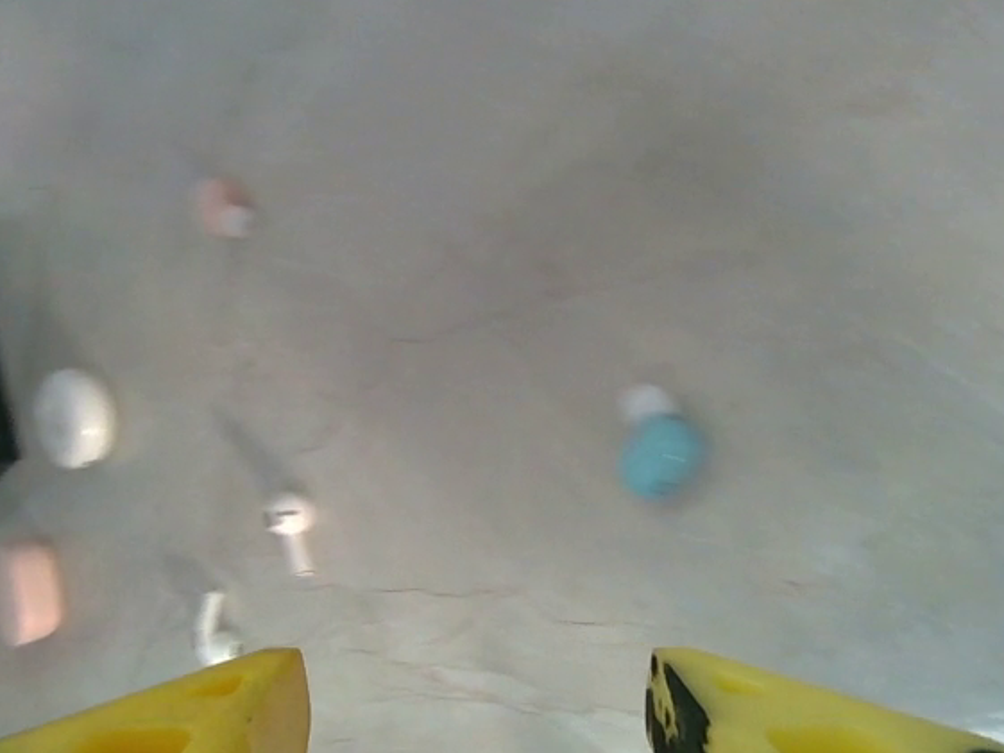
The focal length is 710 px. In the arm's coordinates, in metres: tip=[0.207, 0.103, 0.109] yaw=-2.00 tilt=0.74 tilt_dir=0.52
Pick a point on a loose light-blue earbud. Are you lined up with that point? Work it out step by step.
Loose light-blue earbud: at (661, 453)
Where the gripper would land if lowered vertically: (716, 541)
Error right in the image ~ -0.010 m
Error up in the image ~ 0.022 m
Image right, in the arm's axes = (cos(yaw), sin(yaw)) = (cos(-2.00), sin(-2.00)) = (-0.416, -0.909)
Image up, in the arm's axes = (-sin(yaw), cos(yaw)) = (0.909, -0.416)
Move = error right * image right + error up * image up = -0.010 * (-0.416, -0.909) + 0.022 * (0.909, -0.416) = (0.024, 0.000) m
Target = tip + move = (0.207, 0.103) + (0.024, 0.000) = (0.231, 0.103) m
Distance to move = sqrt(0.024**2 + 0.000**2) = 0.024 m
Lined up (within 0.02 m)? 0.024 >= 0.02, so no
